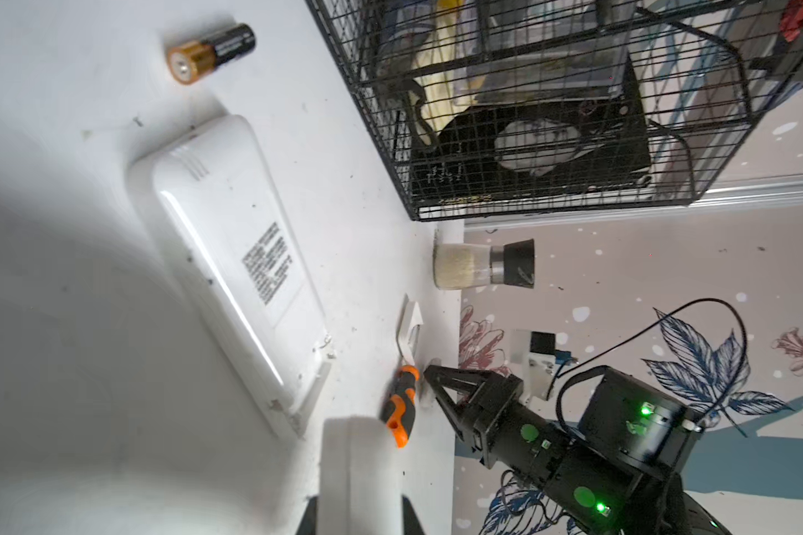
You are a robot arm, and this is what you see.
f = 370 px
Prompt: wondering how long the white remote control at <230, 263> is
Response: 0.124 metres

Prompt: depth of the white remote control at <230, 263>
Response: 0.125 metres

